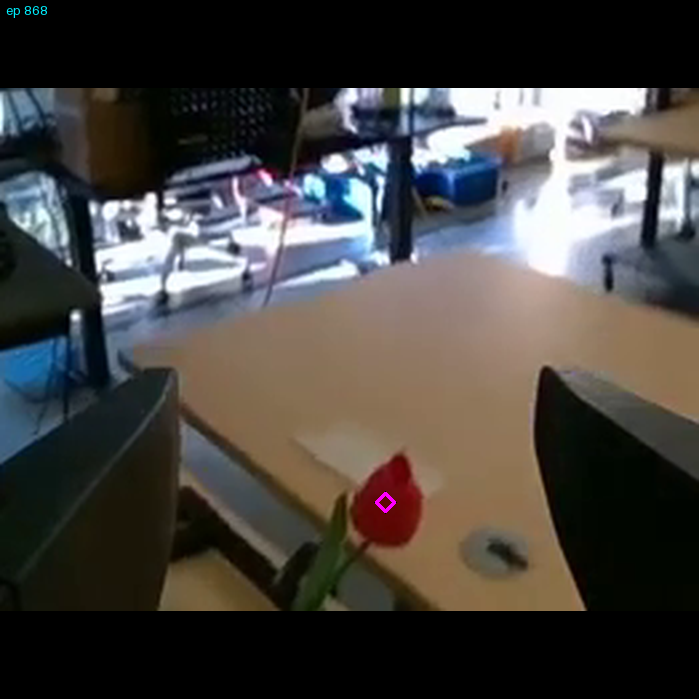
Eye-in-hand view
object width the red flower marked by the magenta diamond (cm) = 3.6
